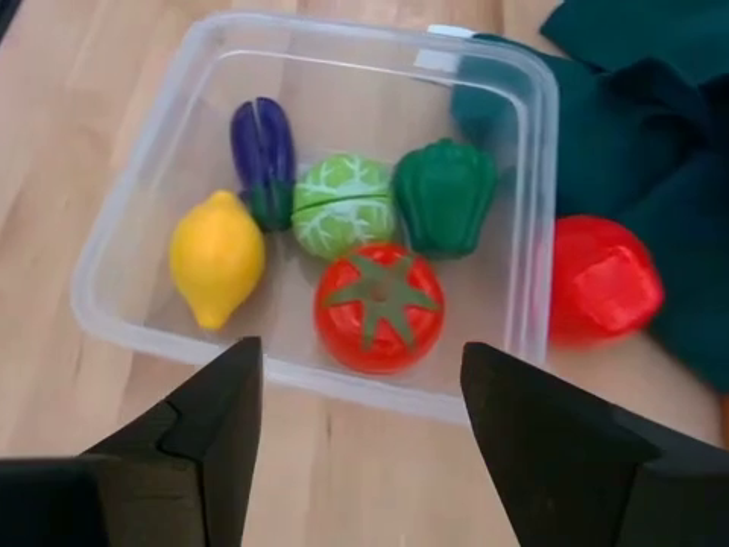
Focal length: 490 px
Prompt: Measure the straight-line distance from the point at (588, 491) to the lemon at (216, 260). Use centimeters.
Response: 17.0cm

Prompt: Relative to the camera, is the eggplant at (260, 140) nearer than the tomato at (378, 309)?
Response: No

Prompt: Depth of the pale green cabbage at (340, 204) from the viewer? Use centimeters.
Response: 22.0cm

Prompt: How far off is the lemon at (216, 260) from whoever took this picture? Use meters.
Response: 0.208m

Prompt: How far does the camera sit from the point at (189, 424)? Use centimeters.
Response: 6.5cm

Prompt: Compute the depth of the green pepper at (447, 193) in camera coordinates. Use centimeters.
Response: 22.5cm

